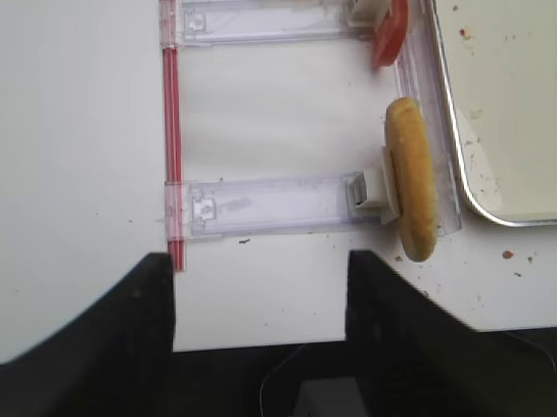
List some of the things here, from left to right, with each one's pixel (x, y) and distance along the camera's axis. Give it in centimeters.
clear plastic rail: [205, 210]; 32.8 cm
brown oval bread: [407, 143]; 25.2 cm

